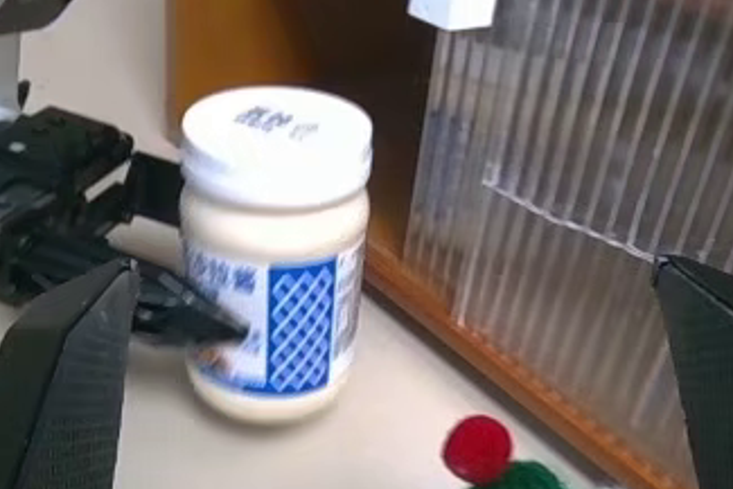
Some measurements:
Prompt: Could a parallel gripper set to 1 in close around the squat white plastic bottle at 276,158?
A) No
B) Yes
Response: A

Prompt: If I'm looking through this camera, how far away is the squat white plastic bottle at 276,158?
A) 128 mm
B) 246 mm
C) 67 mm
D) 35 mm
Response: B

